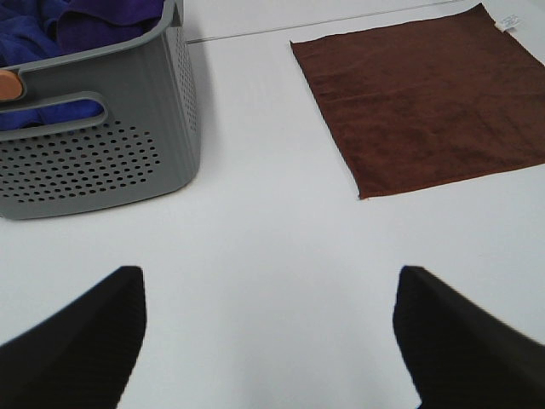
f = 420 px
> Work out whether pixel x=162, y=221 or pixel x=496, y=372 is the more distant one.
pixel x=162, y=221
> Along the camera's depth axis, how much farther is pixel x=327, y=40 than pixel x=444, y=343? Give it in cm.
58.2
> I need to know which is nearer the camera, pixel x=122, y=37 or pixel x=293, y=261.
pixel x=293, y=261
